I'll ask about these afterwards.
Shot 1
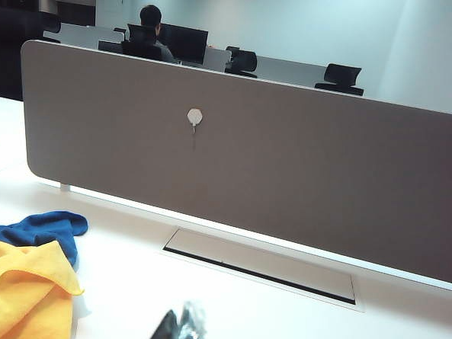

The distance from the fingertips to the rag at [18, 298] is 40.5 cm.
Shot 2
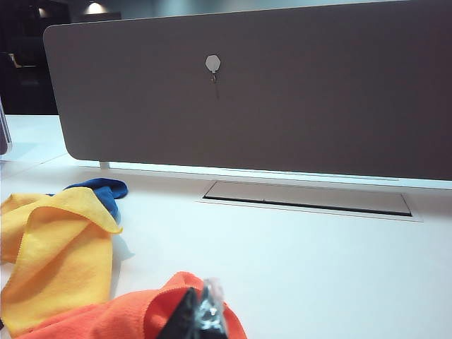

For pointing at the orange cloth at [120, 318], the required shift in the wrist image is down.
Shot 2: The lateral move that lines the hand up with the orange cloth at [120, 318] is 8.1 cm left.
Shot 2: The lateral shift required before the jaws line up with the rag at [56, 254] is 19.1 cm left.
